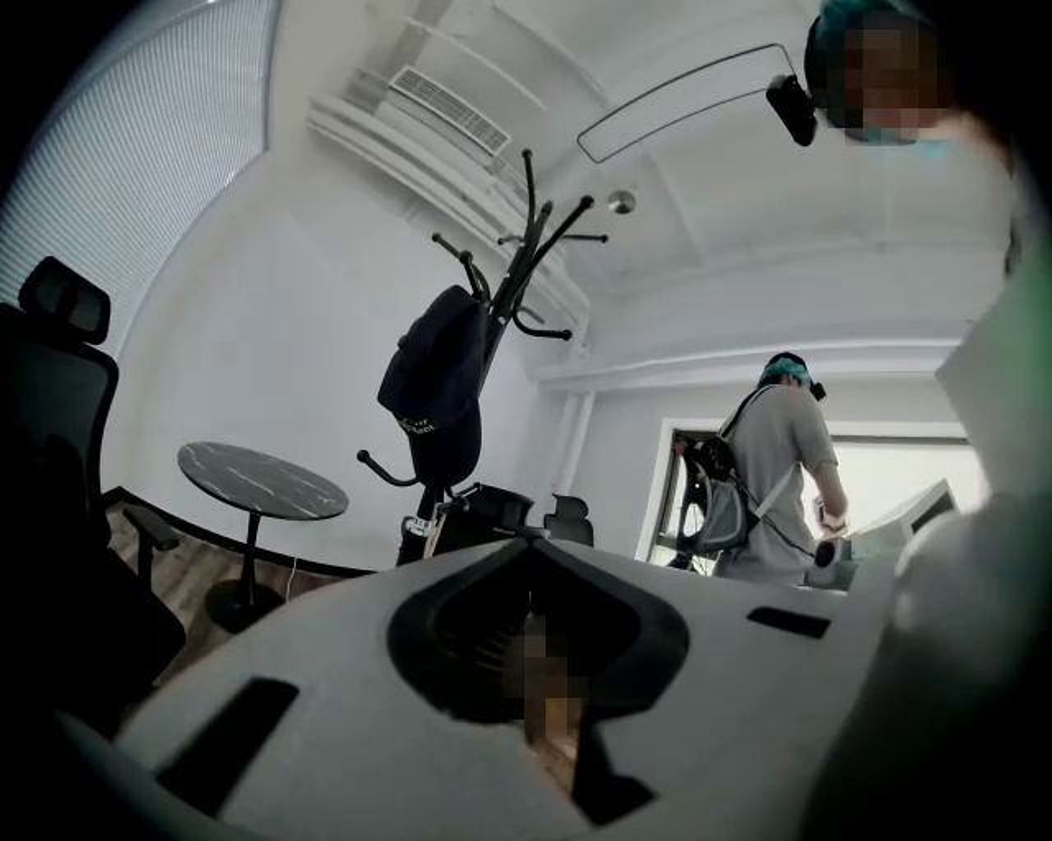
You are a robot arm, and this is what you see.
Is the black cap at pixel (433,383) more than 20 cm wide, edge to edge? Write 1 for yes and 0 for no.
0
Guess how far the black cap at pixel (433,383) is from the lens. Give it in cm.
approximately 27.9 cm
